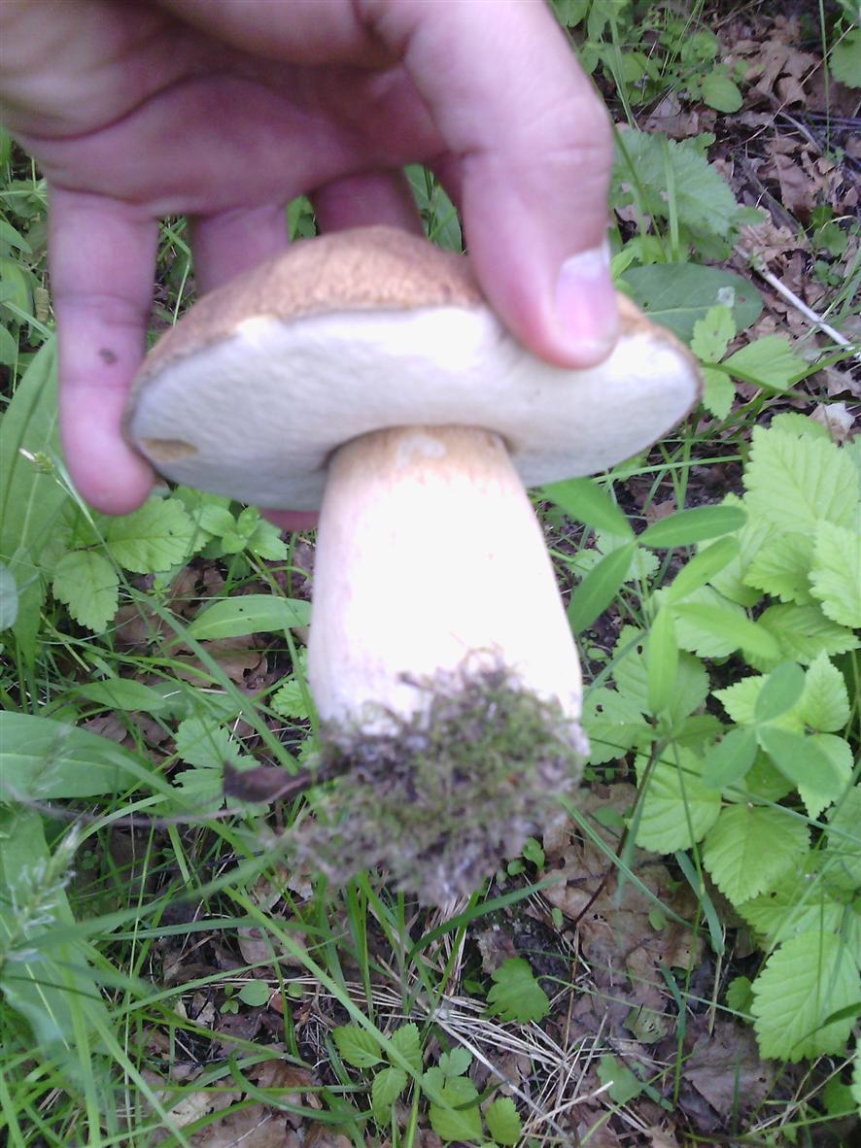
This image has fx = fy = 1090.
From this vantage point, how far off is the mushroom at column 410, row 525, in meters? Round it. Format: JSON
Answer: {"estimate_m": 0.19}
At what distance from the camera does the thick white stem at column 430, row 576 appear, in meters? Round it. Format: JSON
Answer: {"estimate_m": 0.19}
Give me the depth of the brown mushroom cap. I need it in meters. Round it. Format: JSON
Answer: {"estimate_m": 0.17}
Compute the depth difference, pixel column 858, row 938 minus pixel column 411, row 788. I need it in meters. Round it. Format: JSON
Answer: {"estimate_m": 0.05}
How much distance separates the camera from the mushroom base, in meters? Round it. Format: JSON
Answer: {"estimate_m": 0.18}
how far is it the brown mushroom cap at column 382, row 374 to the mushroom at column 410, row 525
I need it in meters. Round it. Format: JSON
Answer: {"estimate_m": 0.03}
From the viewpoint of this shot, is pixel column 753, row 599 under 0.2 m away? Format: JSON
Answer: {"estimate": false}
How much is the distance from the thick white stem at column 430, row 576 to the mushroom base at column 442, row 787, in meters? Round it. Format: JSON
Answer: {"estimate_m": 0.04}
